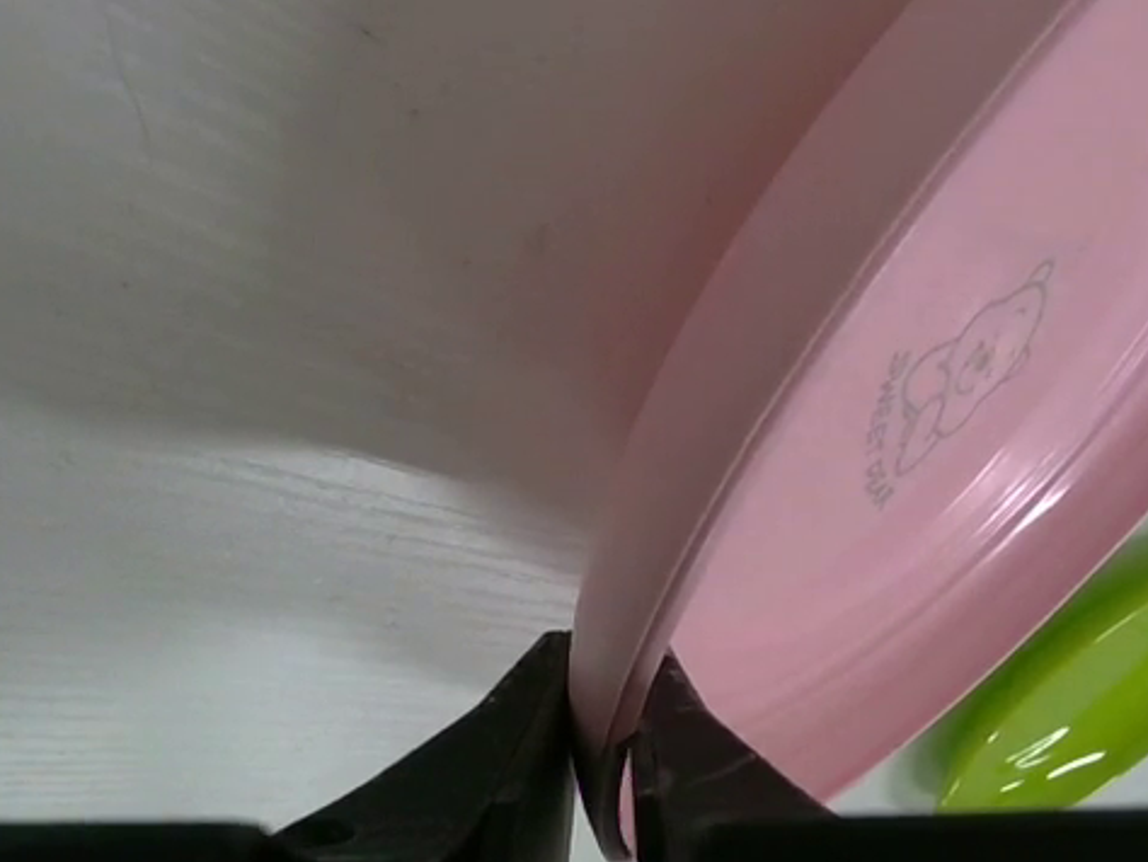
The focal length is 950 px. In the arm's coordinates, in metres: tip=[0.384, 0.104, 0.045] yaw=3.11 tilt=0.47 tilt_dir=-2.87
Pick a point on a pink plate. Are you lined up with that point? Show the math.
Pink plate: pixel (1098, 173)
Spot straight below the gripper: (527, 536)
Offset right in the picture ~ 0.098 m
Offset up in the picture ~ 0.053 m
Picture right, in the arm's axes = (cos(yaw), sin(yaw)) = (cos(3.11), sin(3.11)) = (-1.000, 0.032)
Picture up, in the arm's axes = (-sin(yaw), cos(yaw)) = (-0.032, -1.000)
Move = offset right * picture right + offset up * picture up = 0.098 * (-1.000, 0.032) + 0.053 * (-0.032, -1.000) = (-0.100, -0.050) m
Goal = tip + move = (0.384, 0.104) + (-0.100, -0.050) = (0.284, 0.054) m
Length of the move = sqrt((-0.100)**2 + (-0.050)**2) = 0.112 m
Lined up (within 0.02 m)? 0.112 >= 0.02, so no
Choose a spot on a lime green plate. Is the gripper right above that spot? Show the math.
Lime green plate: pixel (1137, 654)
Spot straight below the gripper: (527, 536)
Offset right in the picture ~ 0.220 m
Offset up in the picture ~ -0.146 m
Picture right, in the arm's axes = (cos(yaw), sin(yaw)) = (cos(3.11), sin(3.11)) = (-1.000, 0.032)
Picture up, in the arm's axes = (-sin(yaw), cos(yaw)) = (-0.032, -1.000)
Move = offset right * picture right + offset up * picture up = 0.220 * (-1.000, 0.032) + (-0.146) * (-0.032, -1.000) = (-0.215, 0.153) m
Goal = tip + move = (0.384, 0.104) + (-0.215, 0.153) = (0.169, 0.257) m
Length of the move = sqrt((-0.215)**2 + 0.153**2) = 0.264 m
Lined up (within 0.02 m)? 0.264 >= 0.02, so no
